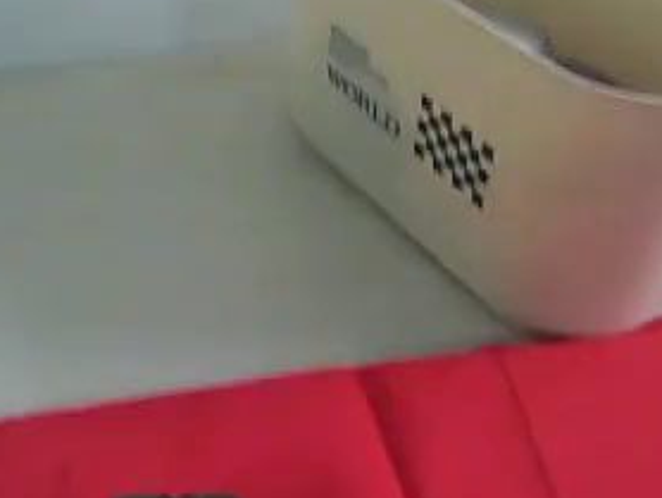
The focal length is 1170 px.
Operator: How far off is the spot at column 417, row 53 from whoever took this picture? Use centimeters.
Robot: Close to 49 cm.
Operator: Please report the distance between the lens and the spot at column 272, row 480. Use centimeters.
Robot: The camera is 45 cm from the spot at column 272, row 480.
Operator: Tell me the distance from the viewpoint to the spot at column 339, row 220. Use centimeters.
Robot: Depth: 58 cm.
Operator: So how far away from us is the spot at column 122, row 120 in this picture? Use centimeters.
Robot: I'd estimate 62 cm.
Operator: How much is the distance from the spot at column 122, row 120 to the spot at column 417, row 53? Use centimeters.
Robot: Somewhere around 19 cm.
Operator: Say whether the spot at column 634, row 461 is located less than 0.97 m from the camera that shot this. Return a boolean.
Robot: True
